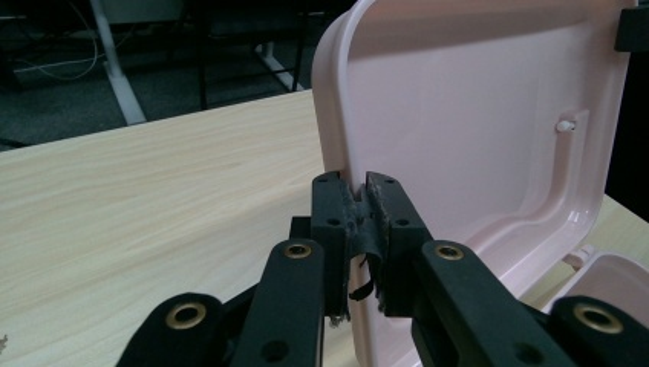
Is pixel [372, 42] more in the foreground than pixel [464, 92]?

yes

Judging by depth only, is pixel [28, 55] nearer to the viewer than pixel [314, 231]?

no

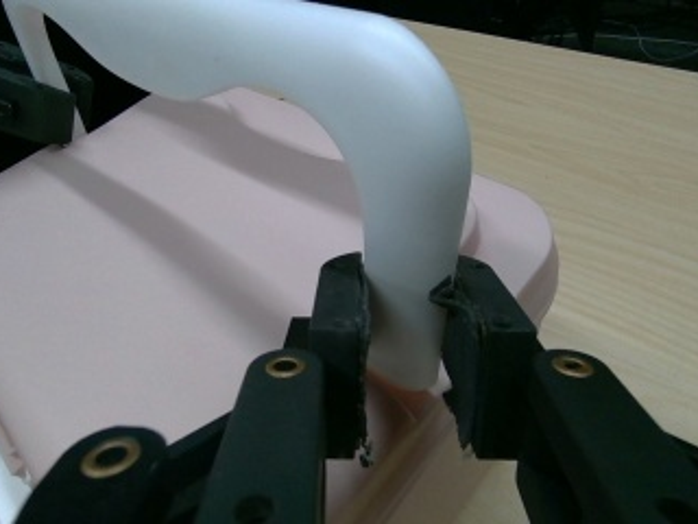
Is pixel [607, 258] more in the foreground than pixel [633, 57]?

yes

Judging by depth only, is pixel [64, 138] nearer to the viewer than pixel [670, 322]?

yes

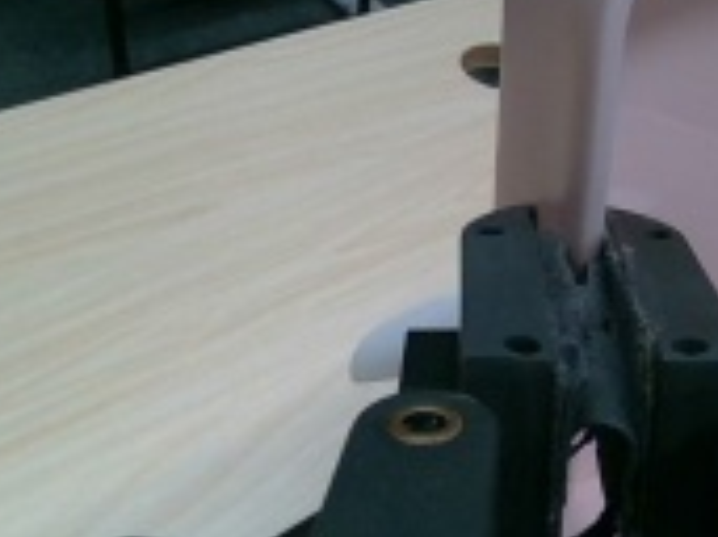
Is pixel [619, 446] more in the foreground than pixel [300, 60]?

yes

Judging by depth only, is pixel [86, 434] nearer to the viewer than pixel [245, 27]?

yes

